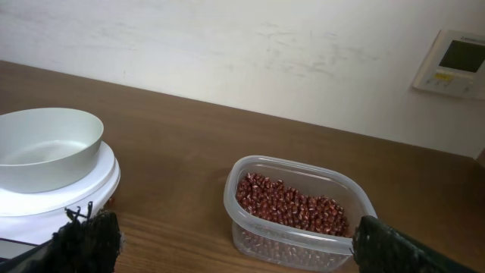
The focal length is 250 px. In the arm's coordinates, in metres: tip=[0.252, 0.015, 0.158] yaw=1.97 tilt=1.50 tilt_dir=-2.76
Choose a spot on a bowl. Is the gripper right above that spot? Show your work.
Bowl: at (49, 136)
Going straight down, the gripper lands: below the picture
Offset right in the picture ~ -0.230 m
Offset up in the picture ~ 0.206 m
Picture right, in the arm's axes = (cos(yaw), sin(yaw)) = (cos(1.97), sin(1.97)) = (-0.389, 0.921)
Picture up, in the arm's axes = (-sin(yaw), cos(yaw)) = (-0.921, -0.389)
Move = offset right * picture right + offset up * picture up = -0.230 * (-0.389, 0.921) + 0.206 * (-0.921, -0.389) = (-0.100, -0.292) m
New position = tip + move = (0.252, 0.015) + (-0.100, -0.292) = (0.152, -0.277) m
Length of the move = sqrt((-0.100)**2 + (-0.292)**2) = 0.309 m
Lined up (within 0.02 m)? 0.309 >= 0.02, so no
